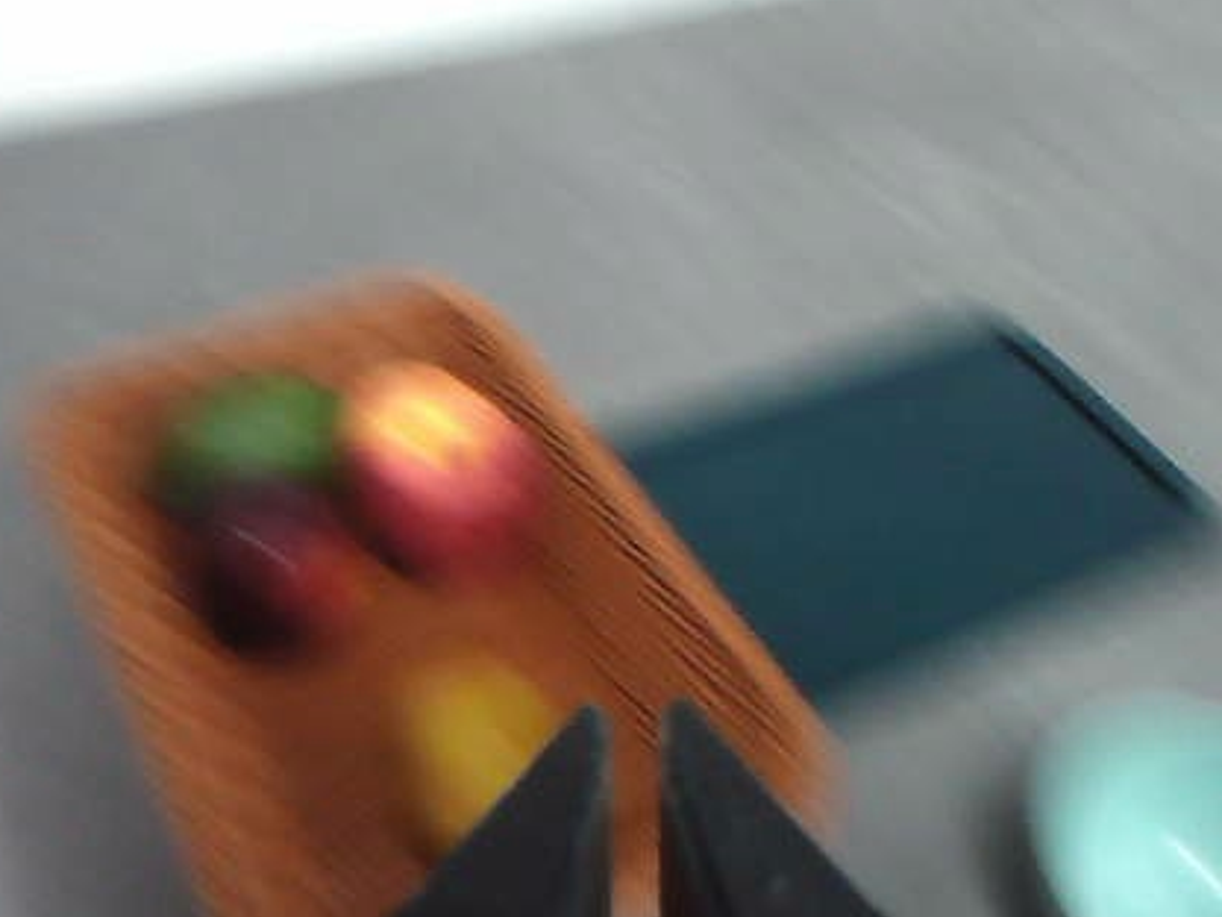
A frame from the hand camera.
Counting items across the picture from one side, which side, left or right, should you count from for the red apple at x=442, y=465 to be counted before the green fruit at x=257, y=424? right
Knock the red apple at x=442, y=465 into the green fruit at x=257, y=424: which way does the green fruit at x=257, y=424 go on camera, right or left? left
